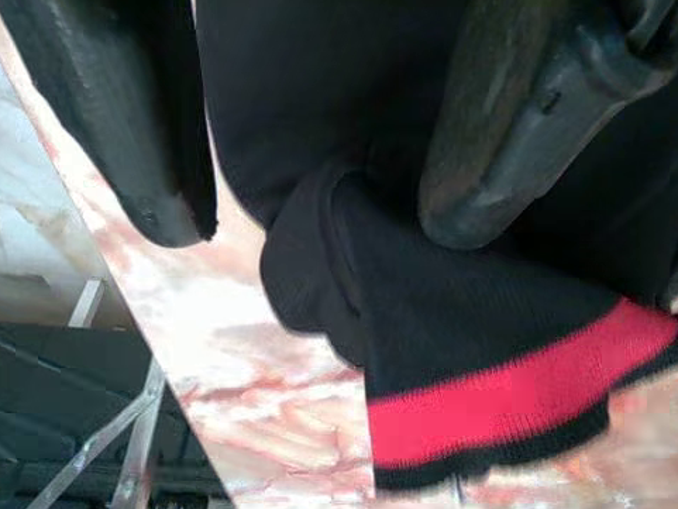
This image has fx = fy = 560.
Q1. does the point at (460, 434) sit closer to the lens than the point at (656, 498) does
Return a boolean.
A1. true

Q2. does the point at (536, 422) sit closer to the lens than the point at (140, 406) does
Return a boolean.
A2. true

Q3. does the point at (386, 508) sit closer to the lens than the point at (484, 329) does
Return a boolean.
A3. false

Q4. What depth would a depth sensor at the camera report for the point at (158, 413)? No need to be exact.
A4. 51 cm

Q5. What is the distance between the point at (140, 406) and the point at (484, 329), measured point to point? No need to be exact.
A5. 46 cm

